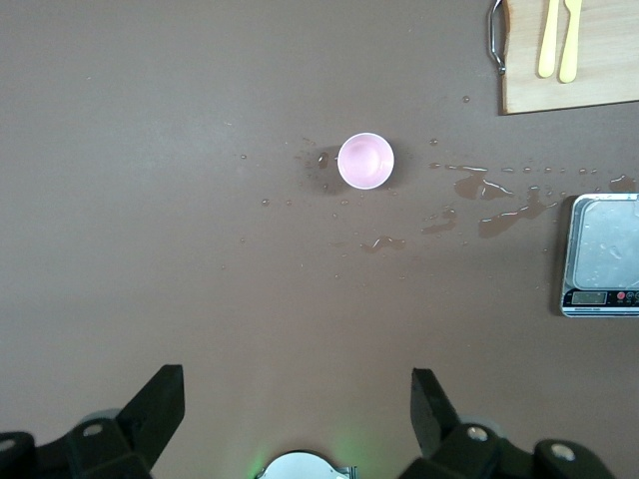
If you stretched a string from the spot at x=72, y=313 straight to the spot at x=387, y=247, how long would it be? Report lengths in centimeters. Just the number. 56.5
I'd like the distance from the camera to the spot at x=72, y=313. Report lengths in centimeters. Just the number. 68.0
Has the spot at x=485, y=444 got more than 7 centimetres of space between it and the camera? Yes.
